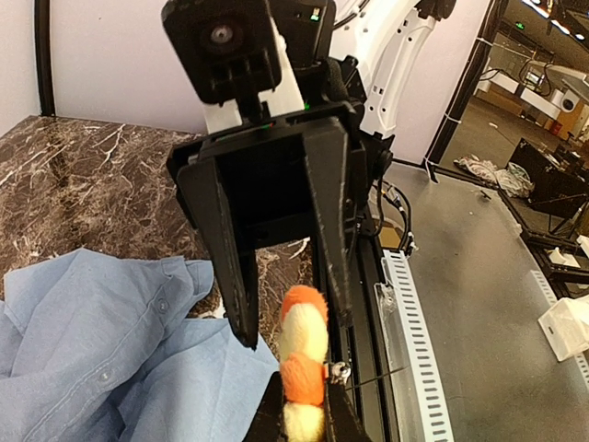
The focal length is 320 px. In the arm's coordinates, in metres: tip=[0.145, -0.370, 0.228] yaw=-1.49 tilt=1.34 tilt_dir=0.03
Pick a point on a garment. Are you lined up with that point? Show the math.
Garment: at (105, 361)
Spot straight below the gripper: (296, 387)
Gap right in the picture ≈ -0.110 m
Gap up in the picture ≈ 0.039 m
Picture right, in the arm's axes = (cos(yaw), sin(yaw)) = (cos(-1.49), sin(-1.49)) = (0.081, -0.997)
Picture up, in the arm's axes = (-sin(yaw), cos(yaw)) = (0.997, 0.081)
Move = gap right * picture right + gap up * picture up = -0.110 * (0.081, -0.997) + 0.039 * (0.997, 0.081) = (0.030, 0.113) m
Goal = tip + move = (0.145, -0.370) + (0.030, 0.113) = (0.175, -0.257) m
Distance to move = sqrt(0.030^2 + 0.113^2) = 0.117 m
Lined up (within 0.02 m)? 0.117 >= 0.02, so no
